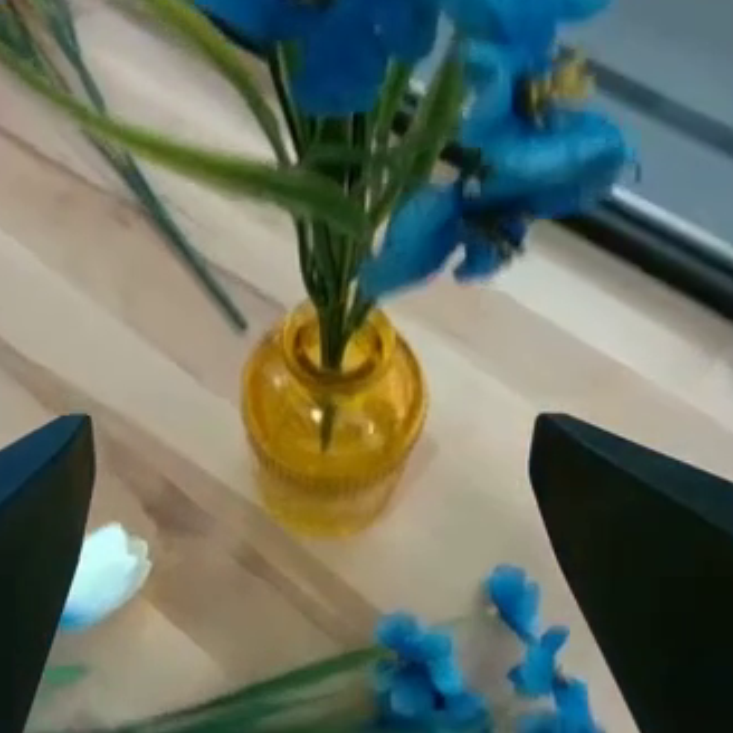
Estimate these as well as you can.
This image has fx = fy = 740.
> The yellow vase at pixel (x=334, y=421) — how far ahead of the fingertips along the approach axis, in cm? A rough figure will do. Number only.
12
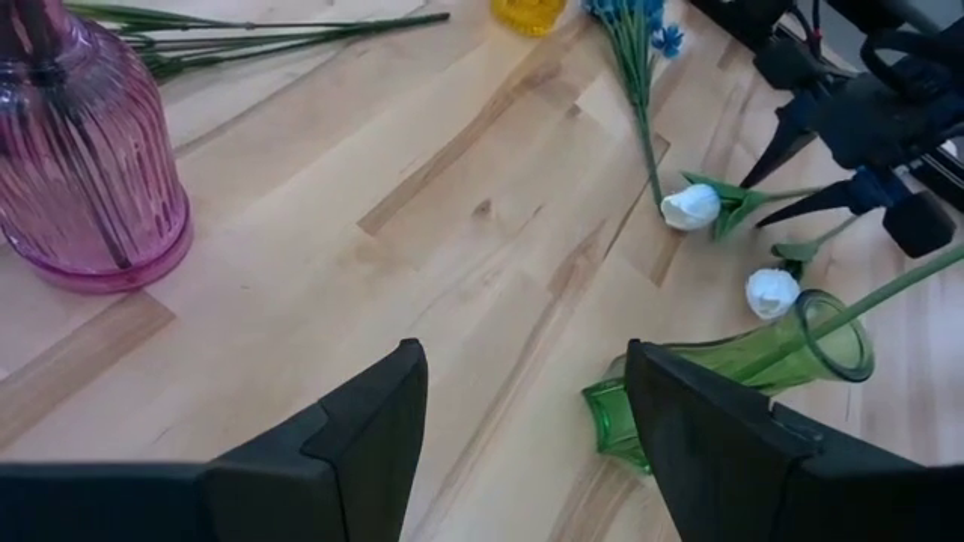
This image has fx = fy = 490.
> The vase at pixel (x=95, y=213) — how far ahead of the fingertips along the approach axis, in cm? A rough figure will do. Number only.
7
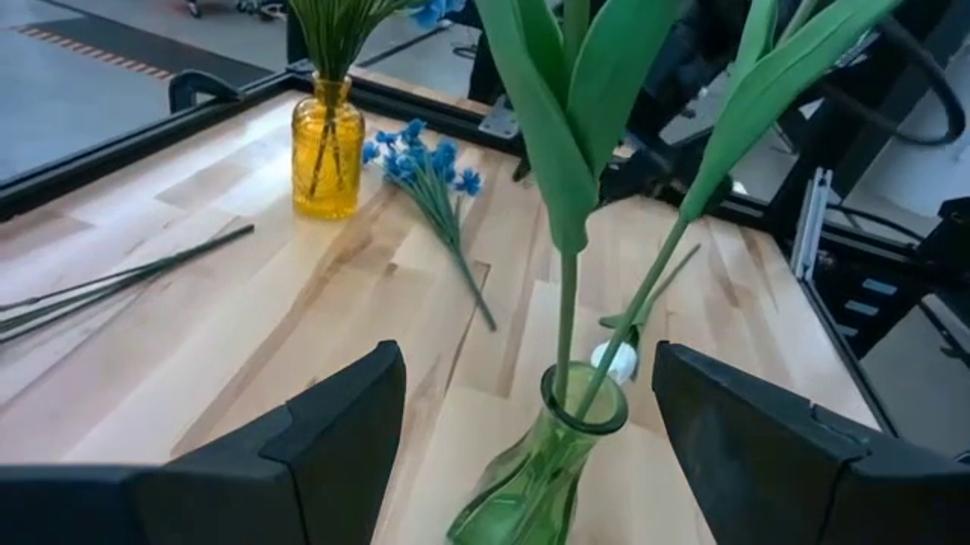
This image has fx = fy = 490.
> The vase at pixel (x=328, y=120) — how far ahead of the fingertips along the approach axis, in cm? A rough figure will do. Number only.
36
